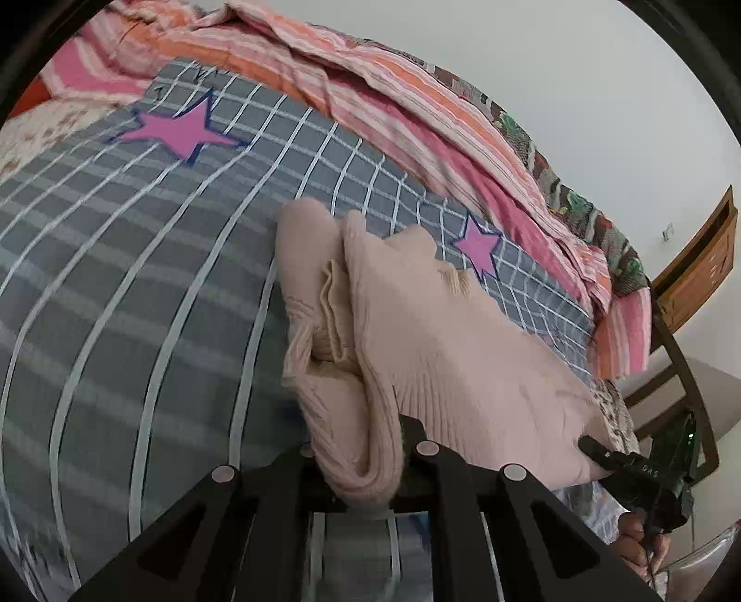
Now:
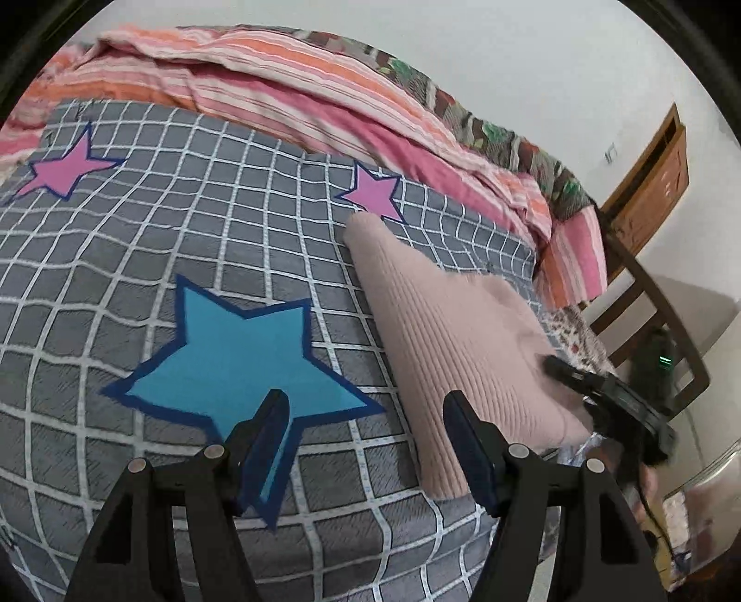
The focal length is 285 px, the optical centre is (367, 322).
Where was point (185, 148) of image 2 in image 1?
[319, 153]
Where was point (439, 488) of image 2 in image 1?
hidden
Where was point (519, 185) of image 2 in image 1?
[591, 257]
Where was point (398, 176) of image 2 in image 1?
[500, 234]
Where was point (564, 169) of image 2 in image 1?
[630, 248]
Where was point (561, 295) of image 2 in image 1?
[607, 366]
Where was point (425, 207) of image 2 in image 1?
[516, 268]
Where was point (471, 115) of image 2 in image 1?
[559, 181]
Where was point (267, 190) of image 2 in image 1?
[393, 221]
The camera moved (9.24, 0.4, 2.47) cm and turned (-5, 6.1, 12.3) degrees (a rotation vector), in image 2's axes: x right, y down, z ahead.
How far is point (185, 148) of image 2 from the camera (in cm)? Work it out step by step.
In image 1: (319, 153)
Lens distortion: too large to triangulate
Depth ≈ 26.2 cm
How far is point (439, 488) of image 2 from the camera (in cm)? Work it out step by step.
In image 1: hidden, so can't triangulate
Depth ≈ 14.7 cm
